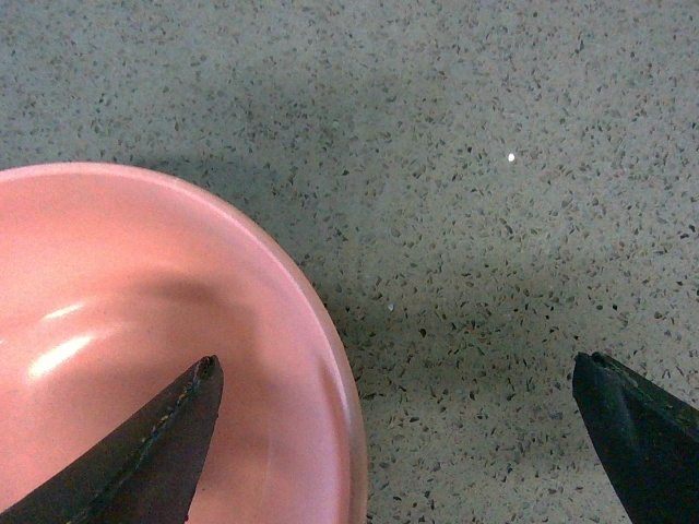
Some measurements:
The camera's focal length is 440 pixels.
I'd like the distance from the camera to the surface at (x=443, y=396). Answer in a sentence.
The image puts the surface at (x=443, y=396) at a depth of 14.1 centimetres.
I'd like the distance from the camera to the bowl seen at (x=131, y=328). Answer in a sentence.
The image puts the bowl seen at (x=131, y=328) at a depth of 14.1 centimetres.
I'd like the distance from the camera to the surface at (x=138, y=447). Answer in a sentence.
The image puts the surface at (x=138, y=447) at a depth of 7.0 centimetres.
